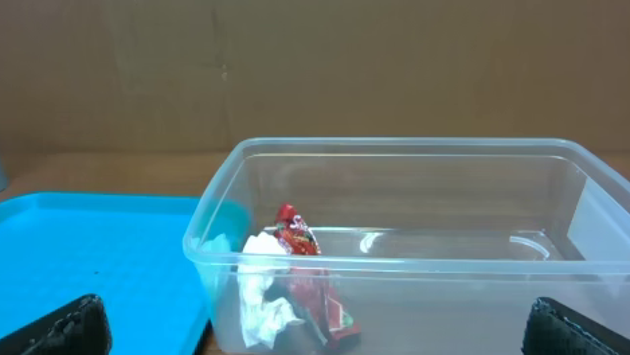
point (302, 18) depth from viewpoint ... 21.4 in.
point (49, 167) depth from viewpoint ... 24.4 in.
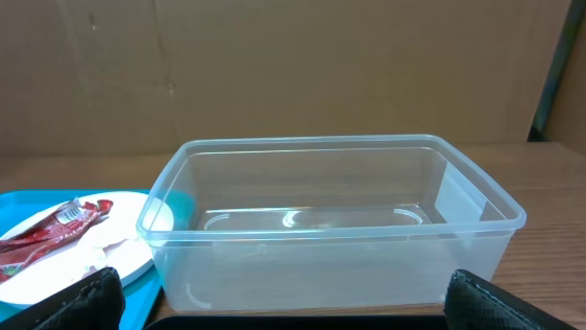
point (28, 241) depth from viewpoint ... 13.6 in.
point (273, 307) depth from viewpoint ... 11.9 in.
